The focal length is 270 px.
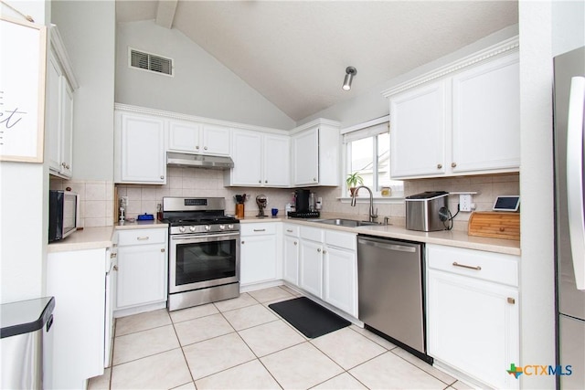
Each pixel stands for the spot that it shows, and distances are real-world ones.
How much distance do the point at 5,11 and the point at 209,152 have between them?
2.13 meters

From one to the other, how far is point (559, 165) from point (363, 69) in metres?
2.14

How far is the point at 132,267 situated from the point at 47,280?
3.96 ft

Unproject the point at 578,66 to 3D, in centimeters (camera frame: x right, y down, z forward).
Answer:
(125, -57, 117)

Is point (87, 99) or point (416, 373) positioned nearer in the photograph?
point (416, 373)

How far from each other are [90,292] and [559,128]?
8.51ft

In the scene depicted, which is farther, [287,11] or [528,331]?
[287,11]

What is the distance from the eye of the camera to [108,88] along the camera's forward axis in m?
2.54

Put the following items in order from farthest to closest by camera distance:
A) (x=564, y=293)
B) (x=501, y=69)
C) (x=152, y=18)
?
1. (x=152, y=18)
2. (x=501, y=69)
3. (x=564, y=293)

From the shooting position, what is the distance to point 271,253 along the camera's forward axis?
344 cm

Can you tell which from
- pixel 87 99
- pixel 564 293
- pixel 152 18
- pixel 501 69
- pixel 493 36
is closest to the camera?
pixel 564 293

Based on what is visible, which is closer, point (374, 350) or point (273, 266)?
point (374, 350)

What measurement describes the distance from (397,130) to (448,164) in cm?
57

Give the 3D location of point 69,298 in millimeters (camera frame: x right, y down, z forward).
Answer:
(-1280, 592, 1533)

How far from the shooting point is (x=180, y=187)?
11.4 ft

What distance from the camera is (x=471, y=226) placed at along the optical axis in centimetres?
198

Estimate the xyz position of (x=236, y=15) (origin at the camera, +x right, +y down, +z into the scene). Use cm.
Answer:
(-62, -196, 294)

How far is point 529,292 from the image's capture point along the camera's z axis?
1.39 meters

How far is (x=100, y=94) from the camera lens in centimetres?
251

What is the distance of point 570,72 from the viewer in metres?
1.20

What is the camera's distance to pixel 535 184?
4.56ft

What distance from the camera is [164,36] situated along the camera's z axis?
351 centimetres

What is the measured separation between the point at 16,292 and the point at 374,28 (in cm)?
311
